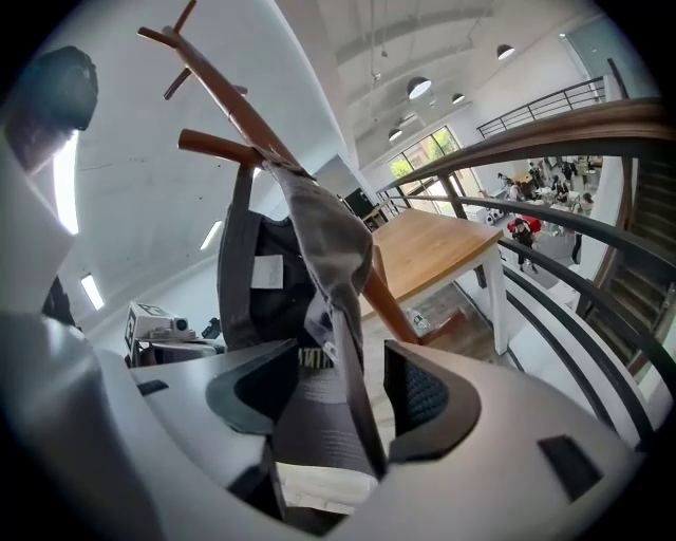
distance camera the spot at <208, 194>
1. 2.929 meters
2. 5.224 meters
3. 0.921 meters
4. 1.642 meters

1.

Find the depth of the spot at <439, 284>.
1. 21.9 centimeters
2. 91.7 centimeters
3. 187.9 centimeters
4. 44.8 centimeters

4.

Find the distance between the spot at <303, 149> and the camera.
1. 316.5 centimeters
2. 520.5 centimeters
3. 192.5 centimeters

1.

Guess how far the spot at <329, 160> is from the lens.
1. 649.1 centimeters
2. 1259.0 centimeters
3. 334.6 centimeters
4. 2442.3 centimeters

3.

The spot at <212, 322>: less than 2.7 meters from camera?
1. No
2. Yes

1.

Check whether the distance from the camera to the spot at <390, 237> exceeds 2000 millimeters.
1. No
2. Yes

1.

